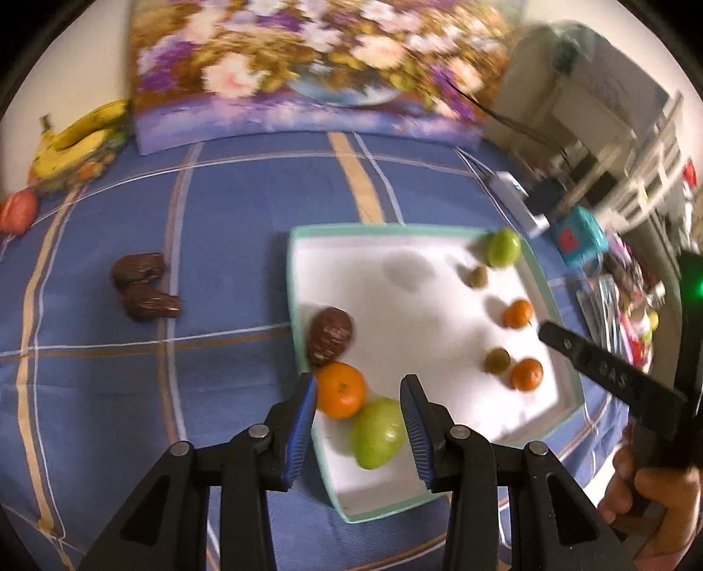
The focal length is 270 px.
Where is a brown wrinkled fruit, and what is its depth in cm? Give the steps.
Pixel: (330, 336)
Edge pixels: (306, 336), (352, 338)
Apparent span = sqrt((352 - 306)^2 + (338 - 336)^2) = 46 px
Physical span ≈ 3.3 cm
Depth = focal length * physical span / apparent span = 270 * 3.3 / 46 = 19.4 cm
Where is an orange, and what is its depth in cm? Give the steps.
Pixel: (340, 388)
Edge pixels: (340, 362), (344, 419)
Apparent span = sqrt((344 - 340)^2 + (419 - 362)^2) = 57 px
Physical span ≈ 3.9 cm
Depth = focal length * physical span / apparent span = 270 * 3.9 / 57 = 18.5 cm
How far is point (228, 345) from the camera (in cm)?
19.4
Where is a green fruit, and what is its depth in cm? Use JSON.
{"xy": [377, 432], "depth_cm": 16.2}
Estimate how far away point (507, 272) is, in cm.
29.9
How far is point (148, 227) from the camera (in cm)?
21.4
